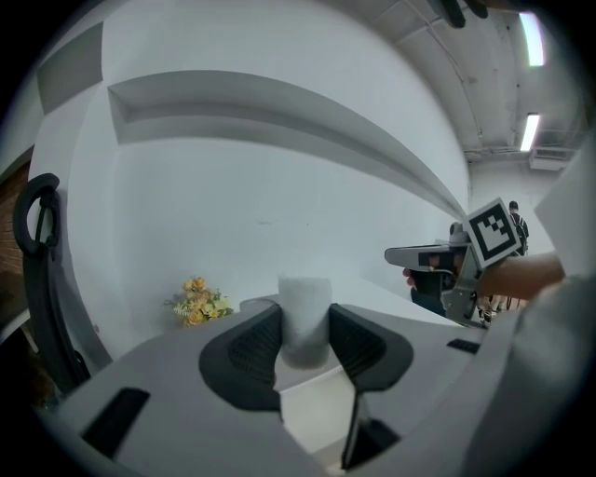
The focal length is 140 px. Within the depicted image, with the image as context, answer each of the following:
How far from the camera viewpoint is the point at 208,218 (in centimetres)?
40.3

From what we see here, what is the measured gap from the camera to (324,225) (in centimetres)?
58.5

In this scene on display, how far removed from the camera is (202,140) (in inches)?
13.70

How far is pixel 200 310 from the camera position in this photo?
0.280 metres

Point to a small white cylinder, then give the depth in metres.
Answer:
(304, 292), 0.101 metres

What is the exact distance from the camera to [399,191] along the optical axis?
792 mm

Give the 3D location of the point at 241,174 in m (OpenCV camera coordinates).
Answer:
(-0.192, -0.211, 0.423)

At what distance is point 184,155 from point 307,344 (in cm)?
56.3

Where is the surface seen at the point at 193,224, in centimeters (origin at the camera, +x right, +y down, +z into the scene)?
(-33.9, -4.5, 38.5)

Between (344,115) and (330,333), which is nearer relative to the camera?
(330,333)

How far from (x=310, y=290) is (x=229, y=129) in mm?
546

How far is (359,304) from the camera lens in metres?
0.487

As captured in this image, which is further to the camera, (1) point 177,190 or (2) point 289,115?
(2) point 289,115

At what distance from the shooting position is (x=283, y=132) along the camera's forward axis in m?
0.450

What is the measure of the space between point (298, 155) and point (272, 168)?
0.389 ft

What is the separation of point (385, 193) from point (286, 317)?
34.10 inches

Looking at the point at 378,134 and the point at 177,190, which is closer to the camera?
the point at 177,190

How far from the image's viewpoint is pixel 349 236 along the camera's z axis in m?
0.654
